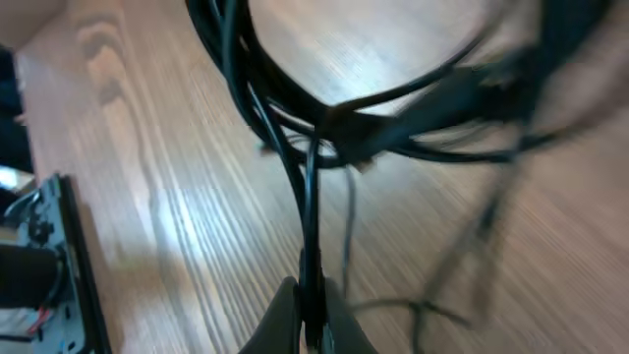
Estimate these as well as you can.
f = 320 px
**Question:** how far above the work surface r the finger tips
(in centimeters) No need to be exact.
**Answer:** The drop is 17 centimetres.

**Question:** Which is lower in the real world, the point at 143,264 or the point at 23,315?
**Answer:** The point at 143,264 is lower.

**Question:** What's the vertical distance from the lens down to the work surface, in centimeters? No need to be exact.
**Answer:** It's 27 centimetres up.

